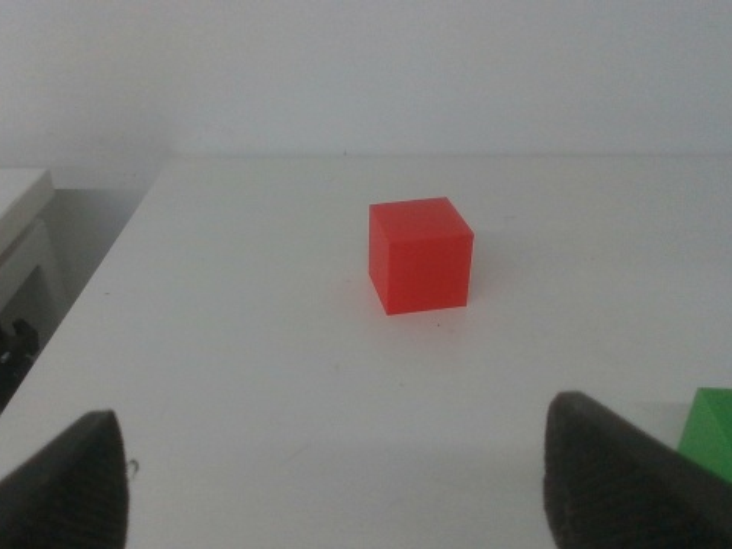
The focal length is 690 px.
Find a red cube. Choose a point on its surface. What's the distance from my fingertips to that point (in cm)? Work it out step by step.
Where the fingertips would meet: pixel (341, 454), depth ≈ 11.9 cm
Red cube: pixel (421, 237), depth ≈ 39.8 cm
Forward = object depth − fingertip depth = 39.8 − 11.9 = 27.9 cm
Right of the fingertips ≈ 5.6 cm
Down from the fingertips ≈ -5.3 cm
Distance = √(forward² + right² + down²) = √(27.9² + 5.6² + (-5.3)²) = 28.9 cm
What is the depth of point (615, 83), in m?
0.588
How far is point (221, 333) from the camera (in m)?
0.414
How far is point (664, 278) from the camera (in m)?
0.448
